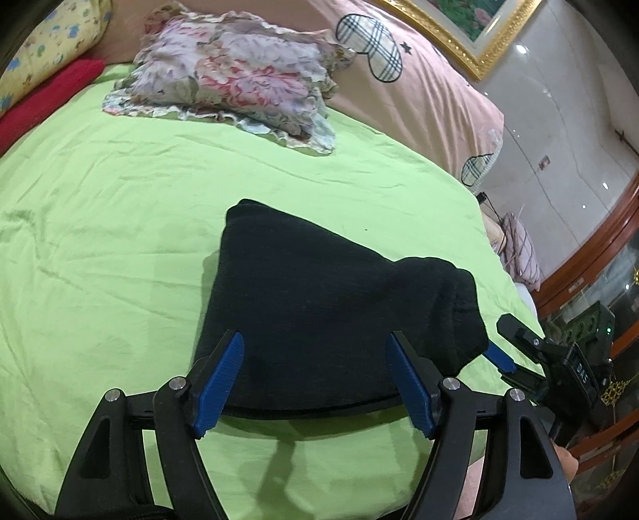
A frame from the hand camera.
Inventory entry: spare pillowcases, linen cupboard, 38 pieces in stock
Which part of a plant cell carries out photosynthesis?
The chloroplast.
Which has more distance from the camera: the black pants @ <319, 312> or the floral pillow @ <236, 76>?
floral pillow
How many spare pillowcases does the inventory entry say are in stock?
The entry lists 38 pieces in stock.
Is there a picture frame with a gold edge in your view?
Yes, at the top.
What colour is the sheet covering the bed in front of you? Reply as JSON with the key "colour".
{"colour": "green"}
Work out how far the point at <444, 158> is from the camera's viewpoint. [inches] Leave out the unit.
25.5
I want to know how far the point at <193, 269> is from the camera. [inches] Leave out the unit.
8.2
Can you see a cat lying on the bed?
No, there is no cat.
